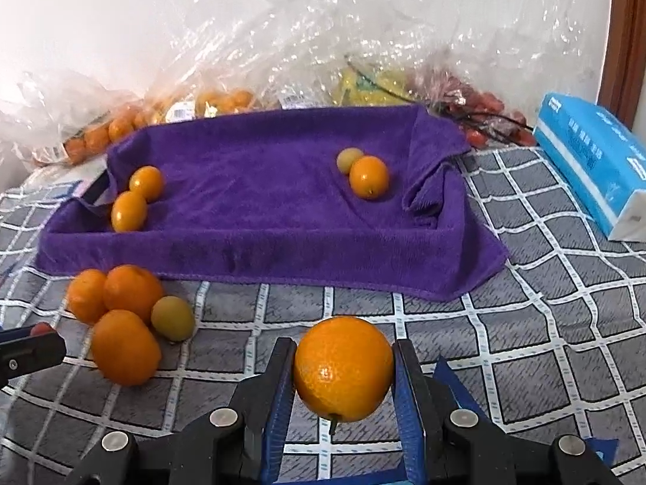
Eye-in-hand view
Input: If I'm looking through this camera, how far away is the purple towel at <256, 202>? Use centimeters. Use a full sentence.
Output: The distance between the lens and the purple towel at <256, 202> is 29.5 cm.
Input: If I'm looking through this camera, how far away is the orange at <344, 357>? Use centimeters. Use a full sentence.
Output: The distance between the lens and the orange at <344, 357> is 9.9 cm.
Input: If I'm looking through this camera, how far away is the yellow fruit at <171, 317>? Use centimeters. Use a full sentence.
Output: The distance between the lens and the yellow fruit at <171, 317> is 19.5 cm.
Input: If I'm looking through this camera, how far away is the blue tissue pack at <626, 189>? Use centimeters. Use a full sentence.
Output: The distance between the lens and the blue tissue pack at <626, 189> is 20.6 cm.
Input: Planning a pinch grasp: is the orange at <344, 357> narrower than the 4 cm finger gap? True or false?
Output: true
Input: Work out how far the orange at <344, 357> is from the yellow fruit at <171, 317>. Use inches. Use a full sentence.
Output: The estimated distance from the yellow fruit at <171, 317> to the orange at <344, 357> is 5.5 in.
